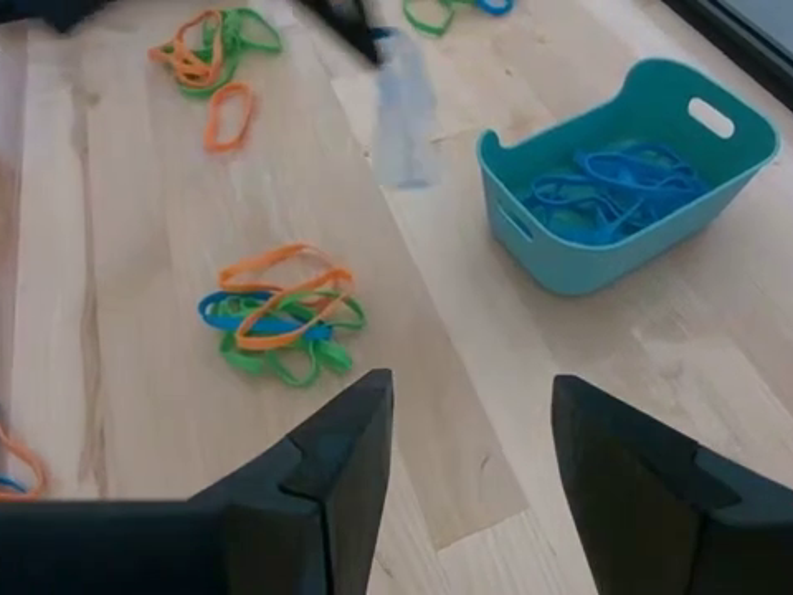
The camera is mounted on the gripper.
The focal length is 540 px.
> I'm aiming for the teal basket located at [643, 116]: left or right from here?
Right.
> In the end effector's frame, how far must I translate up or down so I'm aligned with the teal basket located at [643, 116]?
4.6 cm up.
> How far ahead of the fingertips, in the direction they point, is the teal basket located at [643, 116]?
27.4 cm.
